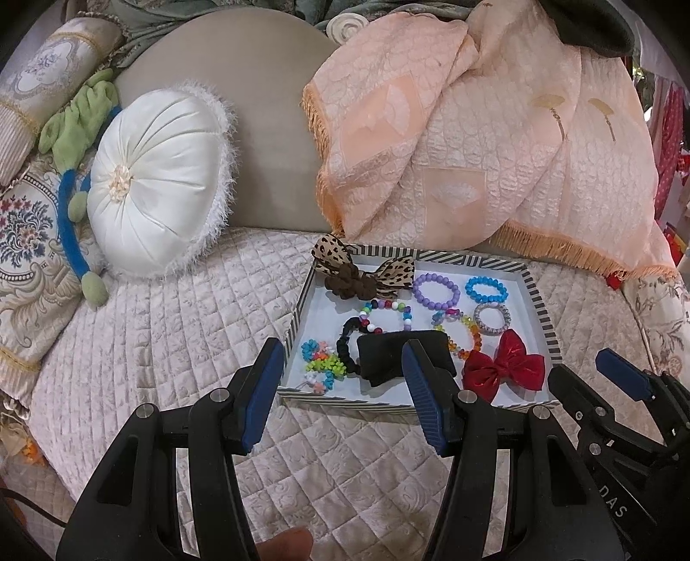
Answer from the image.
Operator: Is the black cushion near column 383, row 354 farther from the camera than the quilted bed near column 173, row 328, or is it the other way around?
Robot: The quilted bed.
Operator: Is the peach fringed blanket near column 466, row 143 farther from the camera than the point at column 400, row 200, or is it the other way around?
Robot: The point at column 400, row 200.
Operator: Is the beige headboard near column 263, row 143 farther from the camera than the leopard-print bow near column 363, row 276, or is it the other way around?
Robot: The beige headboard.
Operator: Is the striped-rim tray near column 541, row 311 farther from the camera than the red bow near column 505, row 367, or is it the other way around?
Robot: The striped-rim tray.
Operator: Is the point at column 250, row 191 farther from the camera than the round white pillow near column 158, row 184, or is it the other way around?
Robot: The point at column 250, row 191.
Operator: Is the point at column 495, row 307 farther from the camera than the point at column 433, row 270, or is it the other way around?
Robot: The point at column 433, row 270.
